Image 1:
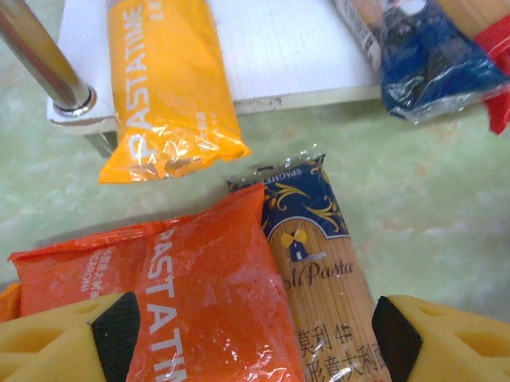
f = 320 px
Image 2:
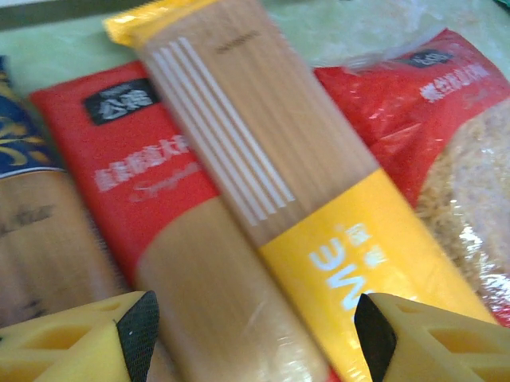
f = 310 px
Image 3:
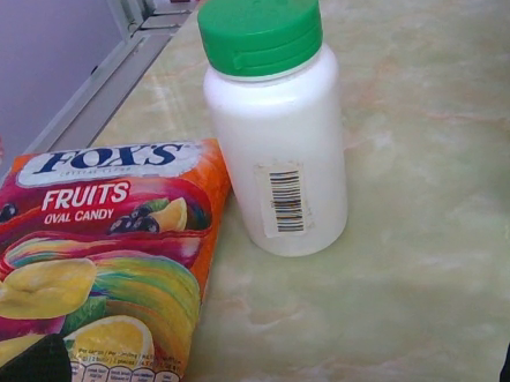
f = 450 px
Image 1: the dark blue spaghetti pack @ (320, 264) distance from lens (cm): 21.2
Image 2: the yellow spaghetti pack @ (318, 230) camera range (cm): 15.3
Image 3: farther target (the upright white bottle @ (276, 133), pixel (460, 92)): pixel (460, 92)
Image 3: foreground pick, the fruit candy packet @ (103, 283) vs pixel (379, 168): fruit candy packet @ (103, 283)
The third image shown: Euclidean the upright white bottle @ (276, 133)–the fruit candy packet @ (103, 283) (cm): 8.7
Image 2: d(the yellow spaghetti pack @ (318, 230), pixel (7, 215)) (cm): 14.0
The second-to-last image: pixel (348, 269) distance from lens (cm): 14.9
